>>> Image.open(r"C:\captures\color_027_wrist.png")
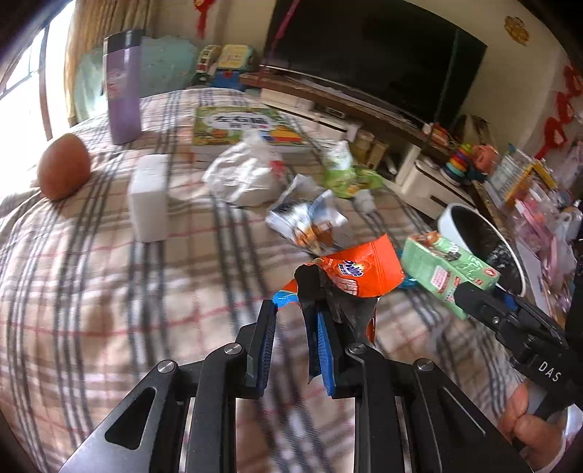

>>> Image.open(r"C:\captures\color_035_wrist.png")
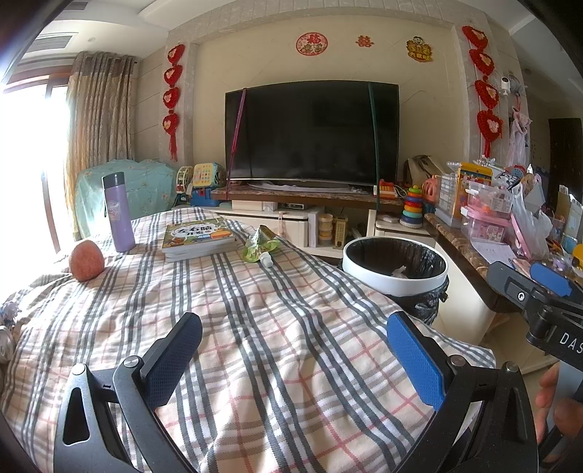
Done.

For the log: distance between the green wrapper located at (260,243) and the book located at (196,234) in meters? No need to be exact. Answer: 0.17 metres.
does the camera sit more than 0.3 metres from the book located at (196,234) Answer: Yes.
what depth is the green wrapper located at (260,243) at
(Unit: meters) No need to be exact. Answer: 0.43 metres.
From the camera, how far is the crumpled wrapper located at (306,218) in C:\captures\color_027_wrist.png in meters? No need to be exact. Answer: 0.18 metres.
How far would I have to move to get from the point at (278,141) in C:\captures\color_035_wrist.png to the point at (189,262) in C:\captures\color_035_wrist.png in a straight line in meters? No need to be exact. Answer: 1.26 metres.
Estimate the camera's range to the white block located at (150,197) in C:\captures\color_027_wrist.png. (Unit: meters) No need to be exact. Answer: 0.14 metres.
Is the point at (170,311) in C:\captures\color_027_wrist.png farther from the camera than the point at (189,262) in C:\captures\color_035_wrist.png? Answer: No.
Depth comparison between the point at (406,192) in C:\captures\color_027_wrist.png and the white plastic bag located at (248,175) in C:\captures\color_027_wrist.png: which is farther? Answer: The point at (406,192) in C:\captures\color_027_wrist.png.
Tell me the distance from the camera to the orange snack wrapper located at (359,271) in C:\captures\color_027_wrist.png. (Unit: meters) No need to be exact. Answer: 0.12 metres.
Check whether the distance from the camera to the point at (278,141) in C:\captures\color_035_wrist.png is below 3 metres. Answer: Yes.
